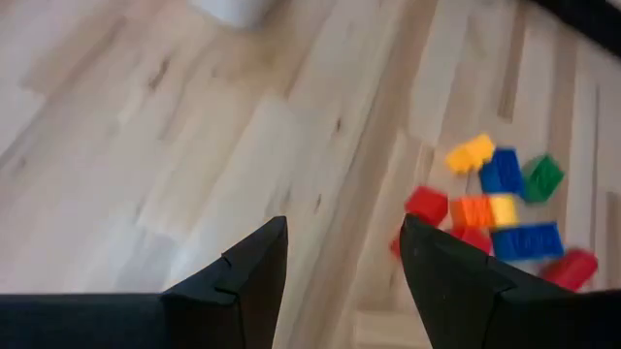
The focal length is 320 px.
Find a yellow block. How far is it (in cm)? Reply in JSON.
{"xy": [501, 202], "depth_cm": 29.8}
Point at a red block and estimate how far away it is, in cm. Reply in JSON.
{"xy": [428, 203], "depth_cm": 28.0}
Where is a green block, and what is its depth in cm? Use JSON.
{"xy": [541, 174], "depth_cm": 32.3}
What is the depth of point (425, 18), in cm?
36.4
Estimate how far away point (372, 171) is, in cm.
28.8
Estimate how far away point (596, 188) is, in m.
0.374
